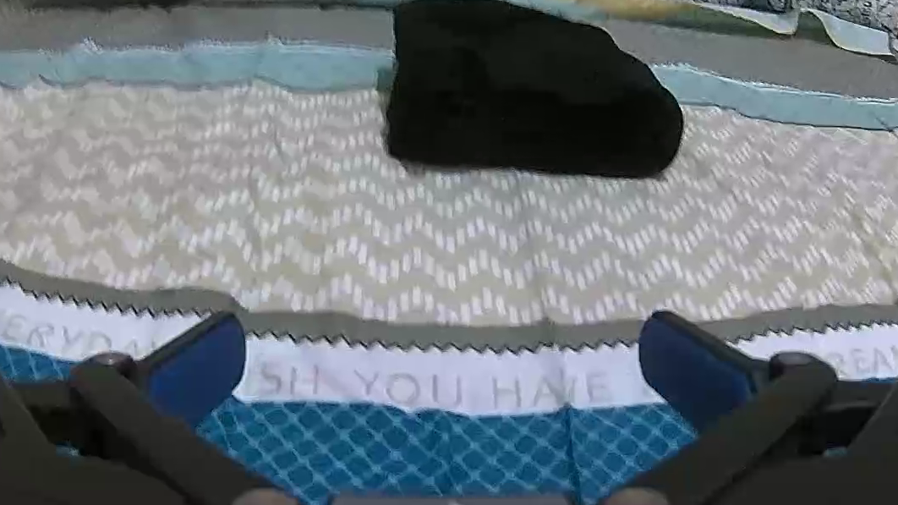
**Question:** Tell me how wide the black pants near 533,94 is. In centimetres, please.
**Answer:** Around 21.2 cm.

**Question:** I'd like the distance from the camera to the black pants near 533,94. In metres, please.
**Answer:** Around 0.437 m.

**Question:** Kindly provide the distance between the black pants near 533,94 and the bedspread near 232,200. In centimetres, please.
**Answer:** Around 21.6 cm.

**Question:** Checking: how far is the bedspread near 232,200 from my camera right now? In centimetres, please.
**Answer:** Around 39.8 cm.

